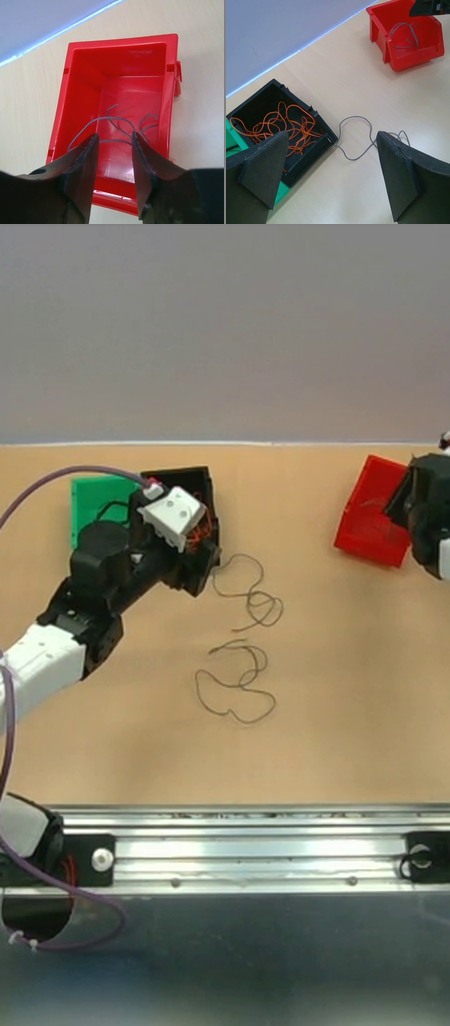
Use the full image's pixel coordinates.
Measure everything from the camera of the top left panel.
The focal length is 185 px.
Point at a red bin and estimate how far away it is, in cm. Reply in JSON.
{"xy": [80, 89], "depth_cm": 21.8}
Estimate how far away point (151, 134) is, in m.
0.232
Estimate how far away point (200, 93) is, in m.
0.225
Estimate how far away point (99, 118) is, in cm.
25.7
